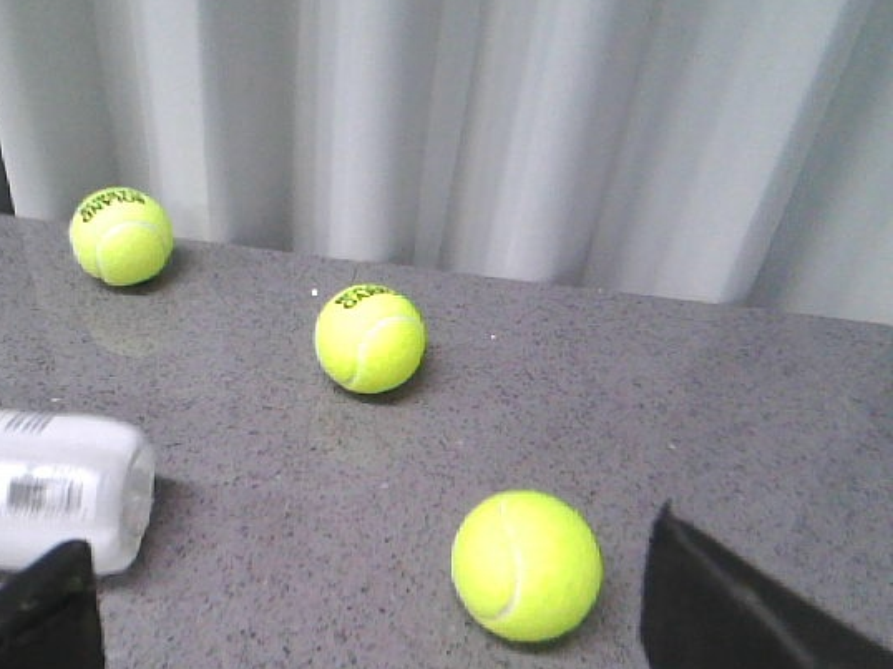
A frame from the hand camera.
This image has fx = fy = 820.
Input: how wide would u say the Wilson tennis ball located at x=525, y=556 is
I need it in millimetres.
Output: about 66 mm
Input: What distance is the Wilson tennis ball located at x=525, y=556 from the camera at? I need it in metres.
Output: about 0.352 m
